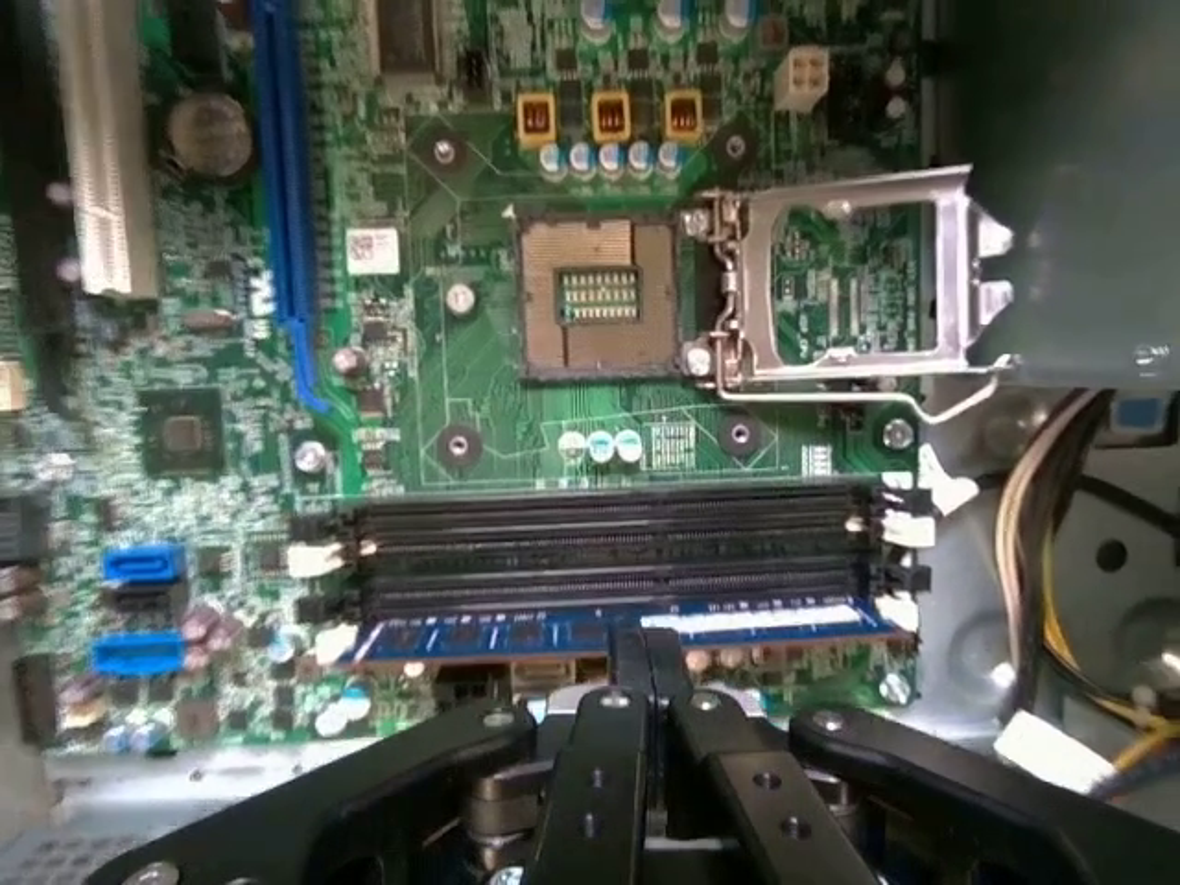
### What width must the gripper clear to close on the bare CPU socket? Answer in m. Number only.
0.040

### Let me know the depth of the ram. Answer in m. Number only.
0.184

